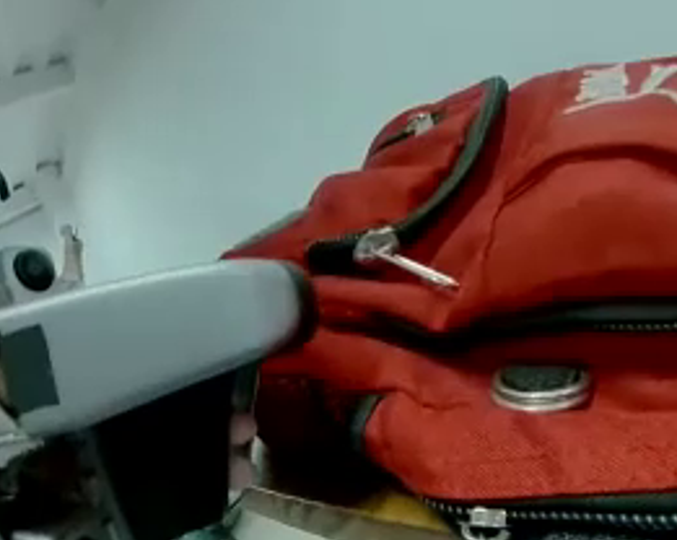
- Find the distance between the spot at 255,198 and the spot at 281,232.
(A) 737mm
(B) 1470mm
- B
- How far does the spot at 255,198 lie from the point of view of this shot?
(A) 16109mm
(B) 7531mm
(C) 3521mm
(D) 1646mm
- D
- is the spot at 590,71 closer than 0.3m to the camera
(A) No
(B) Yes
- B
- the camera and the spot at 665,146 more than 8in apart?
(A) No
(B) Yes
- A
